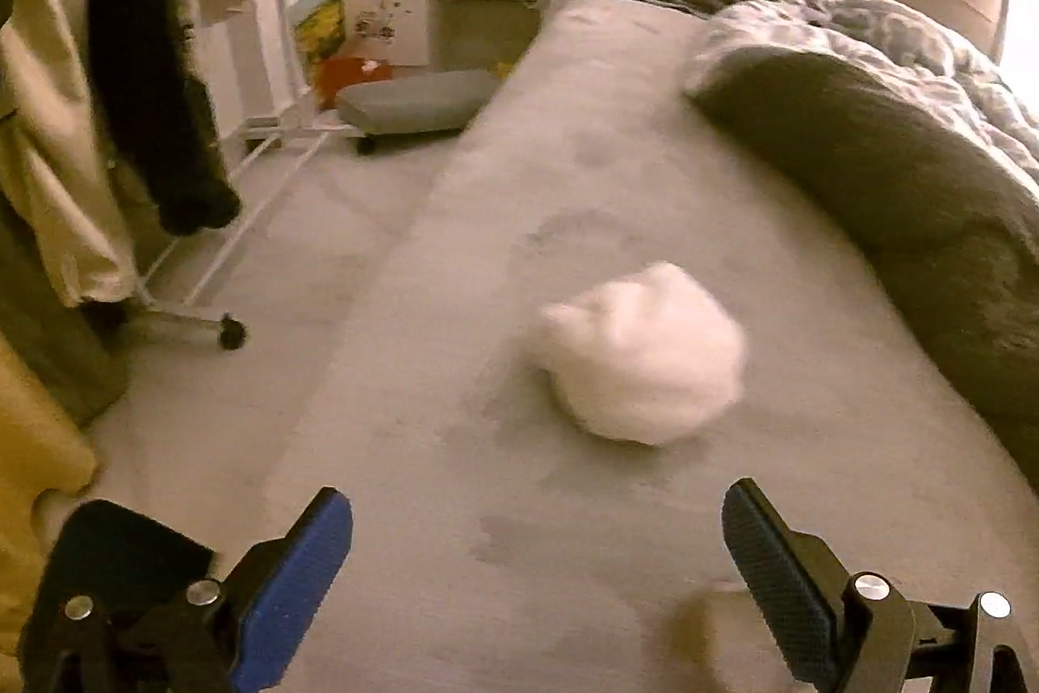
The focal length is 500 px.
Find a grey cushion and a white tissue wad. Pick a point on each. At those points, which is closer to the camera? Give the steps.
Grey cushion: pixel (426, 103), depth: about 113.9 cm
White tissue wad: pixel (647, 359), depth: about 15.5 cm
Compare the depths: 15.5 < 113.9
Answer: white tissue wad
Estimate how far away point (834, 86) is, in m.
0.245
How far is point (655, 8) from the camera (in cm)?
73.3
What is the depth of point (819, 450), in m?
0.172
